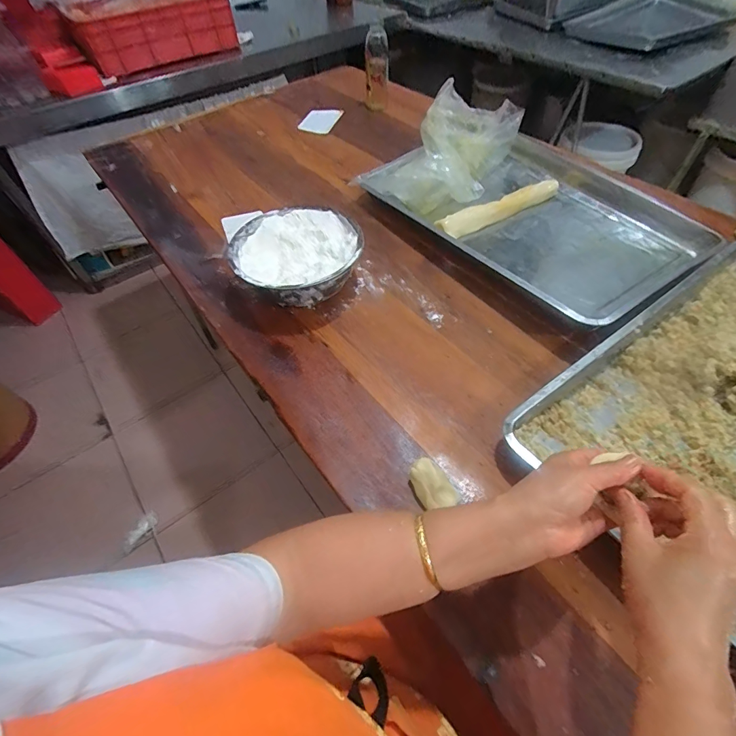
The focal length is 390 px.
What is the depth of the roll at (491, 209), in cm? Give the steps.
Opposite edges: (443, 231), (558, 183)
Real size ≈ 25.7 cm
Apparent size = sqrt((558 - 443)^2 + (231 - 183)^2) = 125 px
Distance = focal length * real size / apparent size = 390 * 25.7 / 125 = 80.2 cm
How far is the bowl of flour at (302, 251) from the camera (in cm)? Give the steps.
Opposite edges: (224, 251), (362, 251)
Real size ≈ 24.4 cm
Apparent size = 362 - 224 = 138 px
Distance = focal length * real size / apparent size = 390 * 24.4 / 138 = 69.0 cm
